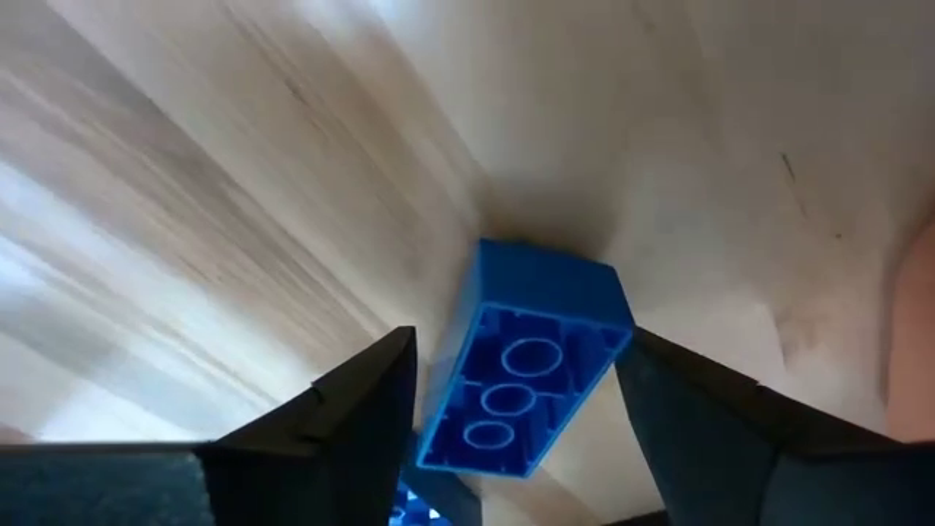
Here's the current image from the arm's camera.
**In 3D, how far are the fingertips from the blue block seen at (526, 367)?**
0.2in.

